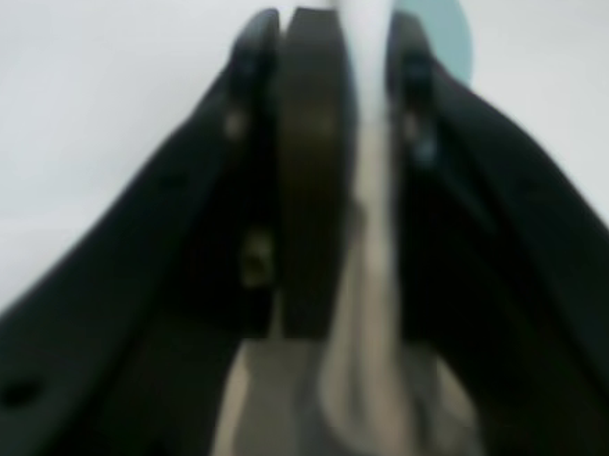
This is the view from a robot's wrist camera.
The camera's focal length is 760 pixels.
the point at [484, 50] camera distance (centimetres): 14.3
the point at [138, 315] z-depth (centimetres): 6.8
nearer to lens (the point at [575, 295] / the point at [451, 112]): point at [575, 295]
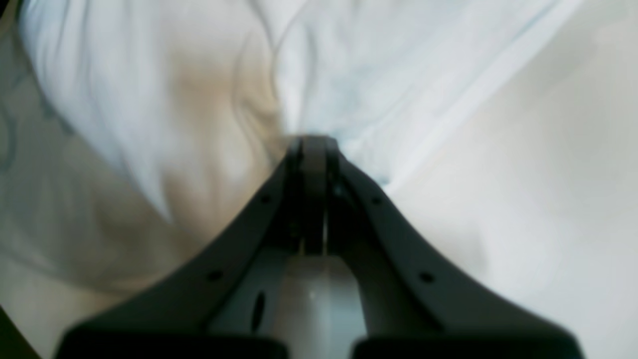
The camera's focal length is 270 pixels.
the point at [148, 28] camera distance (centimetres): 14.4
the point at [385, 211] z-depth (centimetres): 7.8
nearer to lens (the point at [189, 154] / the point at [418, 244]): point at [418, 244]
